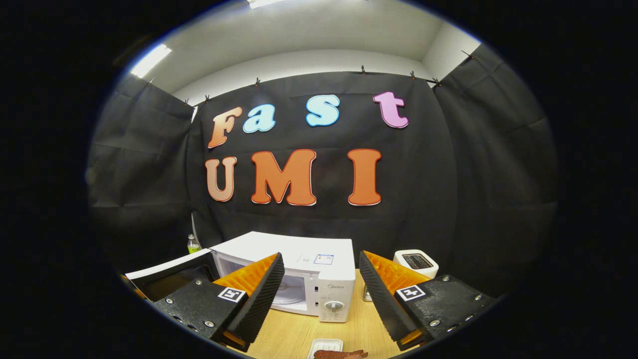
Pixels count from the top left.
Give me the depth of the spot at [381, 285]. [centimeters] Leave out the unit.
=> 8.4
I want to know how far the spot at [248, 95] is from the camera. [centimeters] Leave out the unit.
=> 86.5
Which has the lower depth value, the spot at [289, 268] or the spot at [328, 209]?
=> spot at [289, 268]
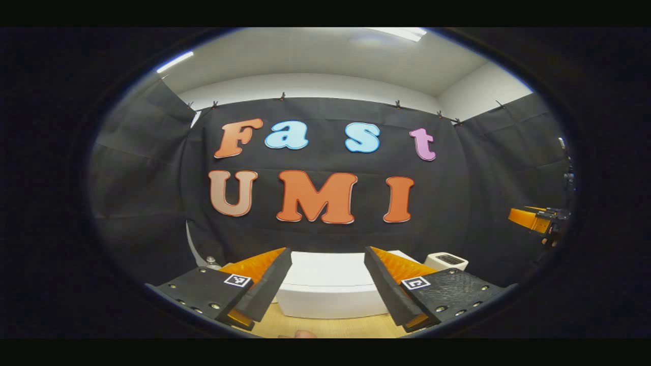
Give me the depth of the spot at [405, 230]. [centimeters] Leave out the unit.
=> 80.1
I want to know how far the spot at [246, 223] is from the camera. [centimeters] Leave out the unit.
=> 78.0
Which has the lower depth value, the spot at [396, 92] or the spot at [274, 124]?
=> spot at [274, 124]
